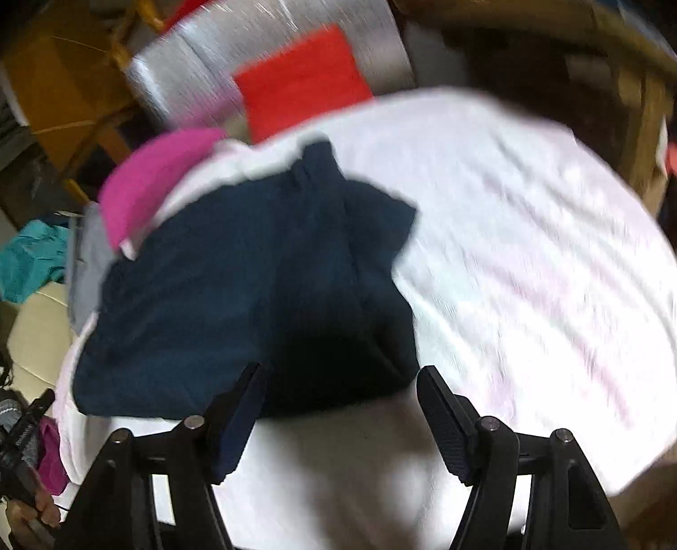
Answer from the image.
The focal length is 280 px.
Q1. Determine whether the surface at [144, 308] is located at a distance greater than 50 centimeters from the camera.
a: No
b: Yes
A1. a

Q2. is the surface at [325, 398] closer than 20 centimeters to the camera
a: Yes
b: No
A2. a

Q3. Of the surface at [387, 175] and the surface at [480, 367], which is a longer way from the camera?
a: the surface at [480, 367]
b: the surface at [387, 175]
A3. b

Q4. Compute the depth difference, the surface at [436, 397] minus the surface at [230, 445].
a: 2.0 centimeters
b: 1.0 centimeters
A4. a

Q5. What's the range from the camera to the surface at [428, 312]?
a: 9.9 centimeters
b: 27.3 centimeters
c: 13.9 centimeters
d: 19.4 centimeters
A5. d

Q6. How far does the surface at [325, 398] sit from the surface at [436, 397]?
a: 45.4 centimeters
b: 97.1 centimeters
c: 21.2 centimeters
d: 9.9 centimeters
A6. d

